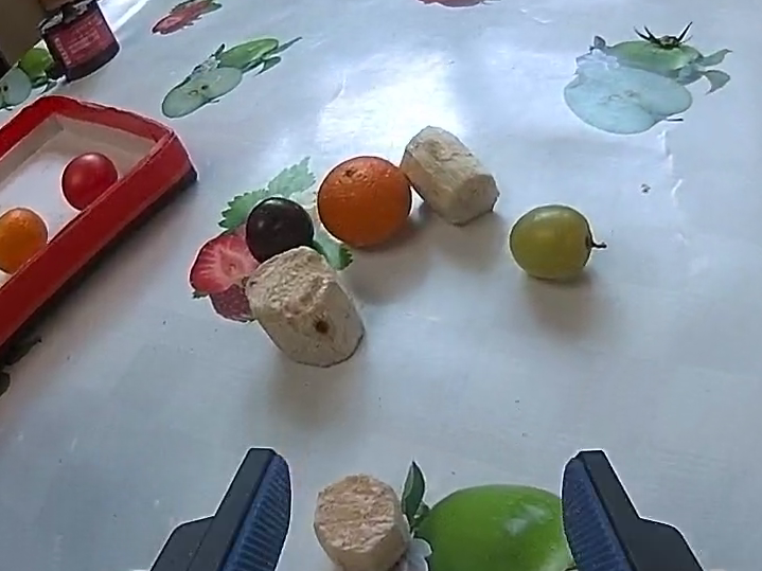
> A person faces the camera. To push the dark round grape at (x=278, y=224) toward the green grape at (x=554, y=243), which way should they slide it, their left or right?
Left
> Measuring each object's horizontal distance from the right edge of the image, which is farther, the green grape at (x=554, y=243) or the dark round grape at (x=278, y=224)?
The dark round grape
